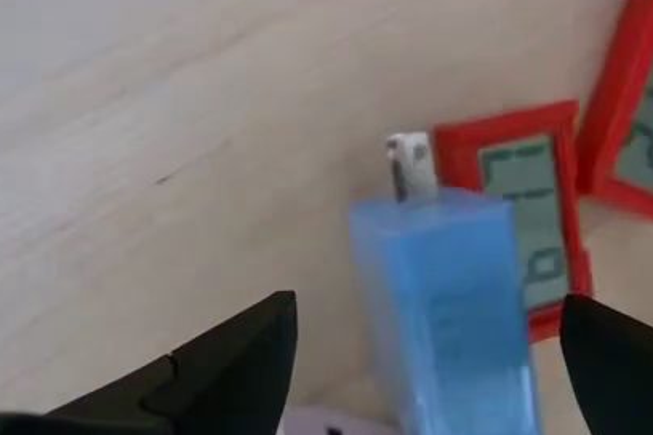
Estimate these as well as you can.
### Is the blue block at pixel <432, 245> closest to the right or left edge of the photo?
A) right
B) left
A)

### If this image were projected onto a see-through screen, is the blue block at pixel <432, 245> on the left or right for viewers behind the screen?
A) left
B) right
A)

